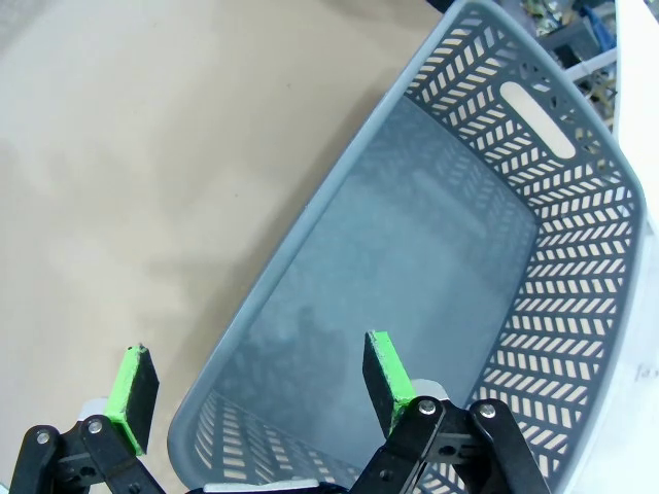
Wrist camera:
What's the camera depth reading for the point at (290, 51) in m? 0.269
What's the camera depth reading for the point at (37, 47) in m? 0.199
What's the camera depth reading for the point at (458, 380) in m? 0.283
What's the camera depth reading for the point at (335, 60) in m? 0.281
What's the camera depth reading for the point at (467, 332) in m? 0.290
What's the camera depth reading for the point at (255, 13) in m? 0.262
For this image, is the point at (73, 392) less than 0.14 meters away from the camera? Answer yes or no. no
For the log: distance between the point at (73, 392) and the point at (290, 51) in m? 0.299
